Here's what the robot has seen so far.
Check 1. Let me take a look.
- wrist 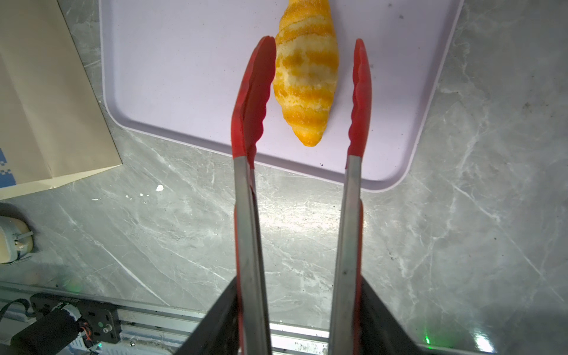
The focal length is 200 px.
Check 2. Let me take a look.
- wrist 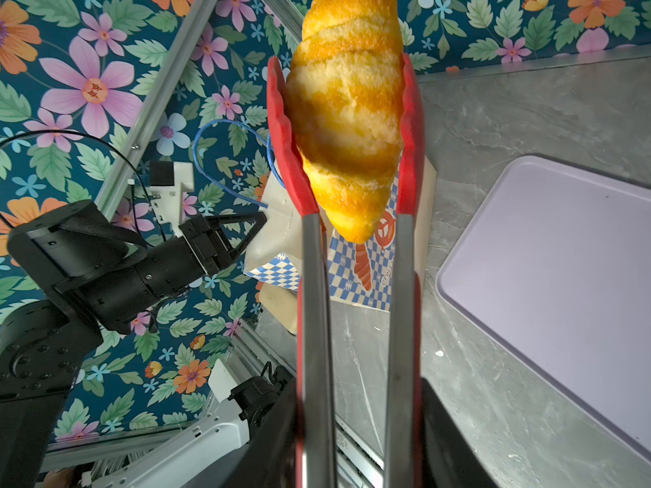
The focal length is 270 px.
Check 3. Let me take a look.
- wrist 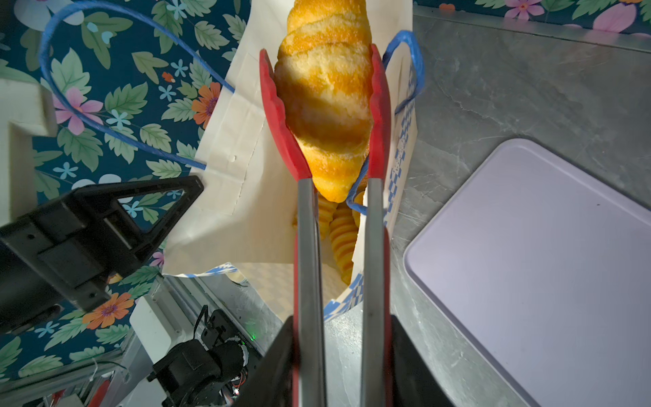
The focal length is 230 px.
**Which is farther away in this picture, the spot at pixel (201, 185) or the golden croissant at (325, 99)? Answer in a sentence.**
Seen from the camera, of the spot at pixel (201, 185) and the golden croissant at (325, 99) the further one is the spot at pixel (201, 185).

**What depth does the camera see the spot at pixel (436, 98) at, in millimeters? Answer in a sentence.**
In this image, the depth of the spot at pixel (436, 98) is roughly 422 mm.

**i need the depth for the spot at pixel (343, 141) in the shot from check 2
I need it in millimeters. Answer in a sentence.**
The depth of the spot at pixel (343, 141) in the shot from check 2 is 112 mm.

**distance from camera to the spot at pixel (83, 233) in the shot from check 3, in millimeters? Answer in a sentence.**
The spot at pixel (83, 233) in the shot from check 3 sits 157 mm from the camera.

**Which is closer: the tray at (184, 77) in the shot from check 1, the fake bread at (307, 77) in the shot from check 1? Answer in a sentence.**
Between the tray at (184, 77) in the shot from check 1 and the fake bread at (307, 77) in the shot from check 1, the lens is nearest to the fake bread.

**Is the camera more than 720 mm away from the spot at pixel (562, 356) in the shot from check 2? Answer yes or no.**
No

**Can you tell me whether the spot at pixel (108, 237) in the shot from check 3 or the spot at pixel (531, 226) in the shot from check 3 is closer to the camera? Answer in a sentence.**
Between the spot at pixel (108, 237) in the shot from check 3 and the spot at pixel (531, 226) in the shot from check 3, the lens is nearest to the spot at pixel (108, 237) in the shot from check 3.

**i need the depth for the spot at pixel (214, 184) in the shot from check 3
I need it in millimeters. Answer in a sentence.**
Seen from the camera, the spot at pixel (214, 184) in the shot from check 3 lies at a depth of 230 mm.

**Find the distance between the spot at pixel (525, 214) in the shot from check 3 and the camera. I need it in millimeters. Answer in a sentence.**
The camera sees the spot at pixel (525, 214) in the shot from check 3 at a depth of 337 mm.

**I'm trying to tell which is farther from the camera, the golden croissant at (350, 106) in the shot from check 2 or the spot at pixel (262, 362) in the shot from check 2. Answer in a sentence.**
Ranking the golden croissant at (350, 106) in the shot from check 2 and the spot at pixel (262, 362) in the shot from check 2 by depth, the farther comes out as the spot at pixel (262, 362) in the shot from check 2.

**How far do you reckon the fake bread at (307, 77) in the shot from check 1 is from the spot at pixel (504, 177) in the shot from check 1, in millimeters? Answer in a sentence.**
Taking depth into account, the fake bread at (307, 77) in the shot from check 1 and the spot at pixel (504, 177) in the shot from check 1 are 216 mm apart.

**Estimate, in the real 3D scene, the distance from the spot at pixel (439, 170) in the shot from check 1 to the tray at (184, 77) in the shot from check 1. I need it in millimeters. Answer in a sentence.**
The straight-line distance between the spot at pixel (439, 170) in the shot from check 1 and the tray at (184, 77) in the shot from check 1 is 306 mm.

